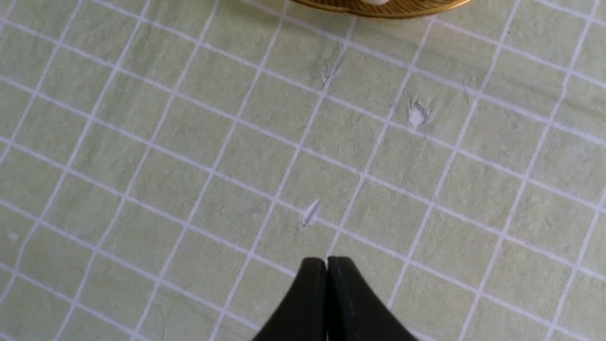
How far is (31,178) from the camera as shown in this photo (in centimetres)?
31.0

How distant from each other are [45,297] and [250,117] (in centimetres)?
19.0

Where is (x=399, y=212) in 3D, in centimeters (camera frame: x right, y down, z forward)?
(5.9, 2.3, 29.1)

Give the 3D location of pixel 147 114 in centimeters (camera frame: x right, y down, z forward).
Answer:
(-11.9, -4.6, 31.0)

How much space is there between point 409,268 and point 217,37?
21.3cm

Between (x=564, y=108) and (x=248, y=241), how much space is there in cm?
23.2

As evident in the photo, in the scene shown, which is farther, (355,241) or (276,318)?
(355,241)

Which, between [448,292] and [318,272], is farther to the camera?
[448,292]

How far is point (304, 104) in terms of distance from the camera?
0.304 meters

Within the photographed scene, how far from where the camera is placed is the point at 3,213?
0.308 metres

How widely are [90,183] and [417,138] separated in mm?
232

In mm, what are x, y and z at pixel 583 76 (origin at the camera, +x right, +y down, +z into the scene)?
(185, -69, 294)

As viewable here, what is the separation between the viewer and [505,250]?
0.284m

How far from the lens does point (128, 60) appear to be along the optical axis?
1.037ft

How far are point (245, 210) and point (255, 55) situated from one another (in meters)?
0.112

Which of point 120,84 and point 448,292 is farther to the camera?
point 120,84

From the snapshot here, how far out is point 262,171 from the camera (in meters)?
0.301

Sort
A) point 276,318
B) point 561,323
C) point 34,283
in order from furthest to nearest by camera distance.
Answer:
point 34,283
point 561,323
point 276,318

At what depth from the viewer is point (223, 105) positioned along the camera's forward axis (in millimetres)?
308

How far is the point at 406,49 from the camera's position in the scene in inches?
11.89

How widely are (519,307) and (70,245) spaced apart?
30.6 cm

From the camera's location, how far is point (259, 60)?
31.0 centimetres

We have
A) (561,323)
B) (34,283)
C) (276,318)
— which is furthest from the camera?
(34,283)
